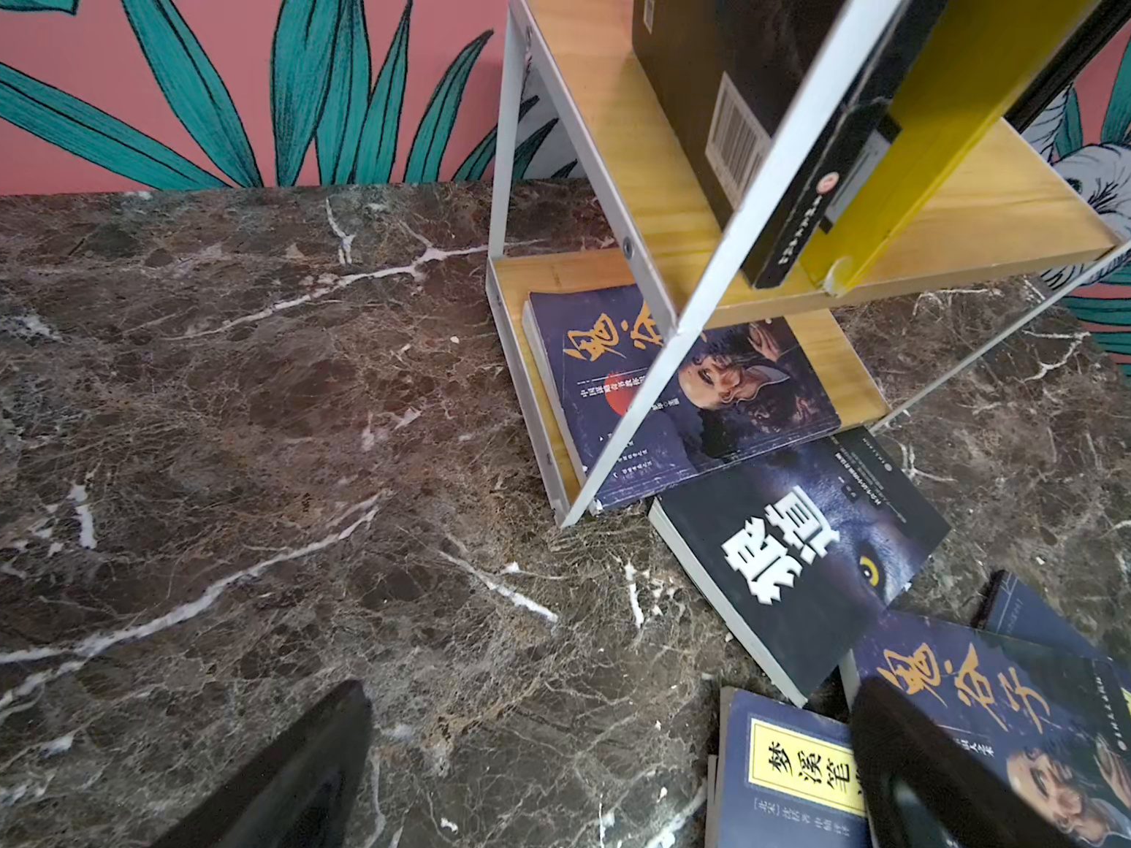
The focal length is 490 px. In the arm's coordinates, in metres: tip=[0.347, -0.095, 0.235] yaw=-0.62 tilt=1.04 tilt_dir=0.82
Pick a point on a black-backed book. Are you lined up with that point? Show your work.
Black-backed book: pixel (1027, 704)
Going straight down, the gripper lands at: (514, 737)
Offset right in the image ≈ 0.345 m
Offset up in the image ≈ 0.016 m
Image right, in the arm's axes = (cos(yaw), sin(yaw)) = (cos(-0.62), sin(-0.62)) = (0.814, -0.581)
Image up, in the arm's axes = (-sin(yaw), cos(yaw)) = (0.581, 0.814)
Move = offset right × image right + offset up × image up = 0.345 × (0.814, -0.581) + 0.016 × (0.581, 0.814) = (0.290, -0.187) m
New position = tip + move = (0.347, -0.095) + (0.290, -0.187) = (0.637, -0.282) m
Length of the move = √(0.290² + (-0.187)²) = 0.345 m
Lined up (within 0.02 m)? 0.345 ≥ 0.02, so no
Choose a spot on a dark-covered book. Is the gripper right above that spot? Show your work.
Dark-covered book: pixel (804, 534)
Going straight down, the gripper lands at: (514, 737)
Offset right in the image ≈ 0.200 m
Offset up in the image ≈ 0.119 m
Image right, in the arm's axes = (cos(yaw), sin(yaw)) = (cos(-0.62), sin(-0.62)) = (0.814, -0.581)
Image up, in the arm's axes = (-sin(yaw), cos(yaw)) = (0.581, 0.814)
Move = offset right × image right + offset up × image up = 0.200 × (0.814, -0.581) + 0.119 × (0.581, 0.814) = (0.232, -0.019) m
New position = tip + move = (0.347, -0.095) + (0.232, -0.019) = (0.579, -0.114) m
Length of the move = √(0.232² + (-0.019)²) = 0.233 m
Lined up (within 0.02 m)? 0.233 ≥ 0.02, so no
